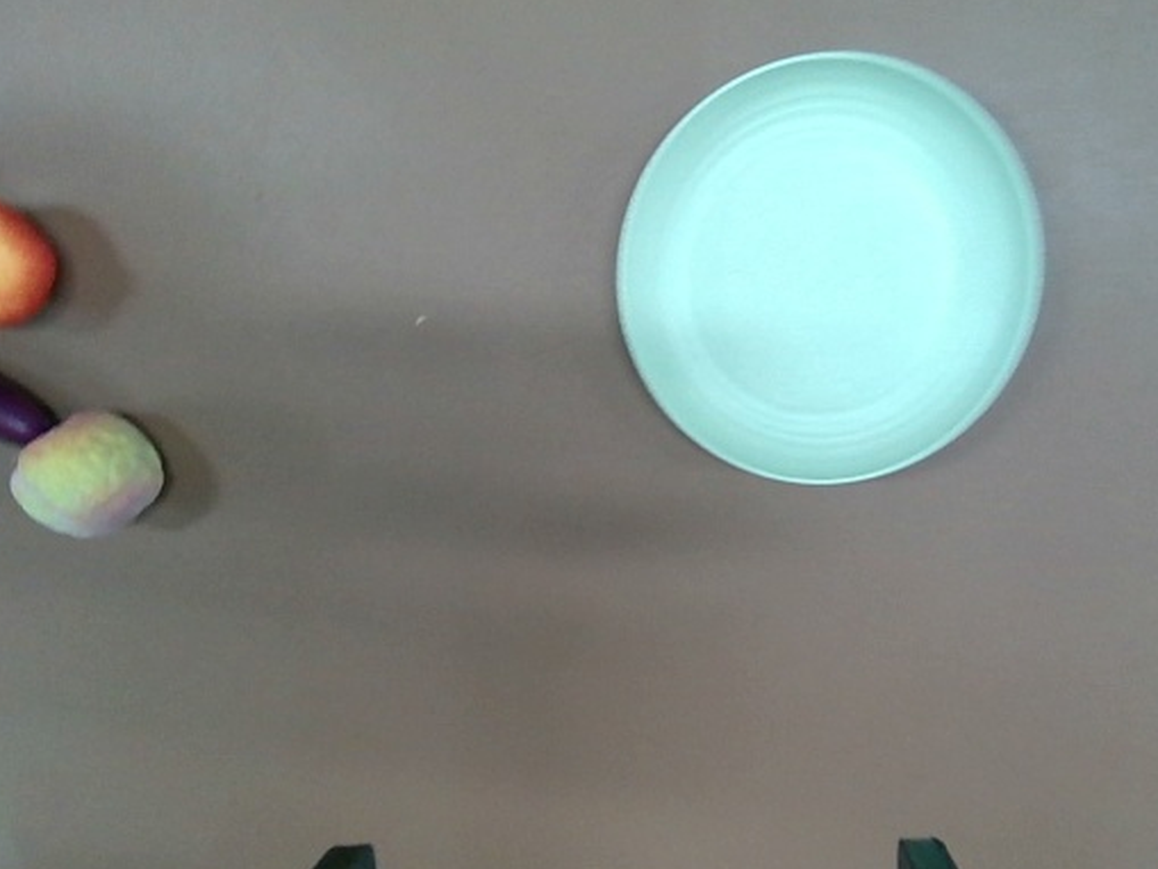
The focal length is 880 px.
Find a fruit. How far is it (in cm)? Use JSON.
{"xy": [12, 265], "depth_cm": 50.1}
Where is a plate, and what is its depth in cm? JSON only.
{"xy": [831, 260], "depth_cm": 48.8}
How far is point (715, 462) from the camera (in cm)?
53.6
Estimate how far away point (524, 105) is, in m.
0.49
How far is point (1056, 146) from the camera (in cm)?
45.9
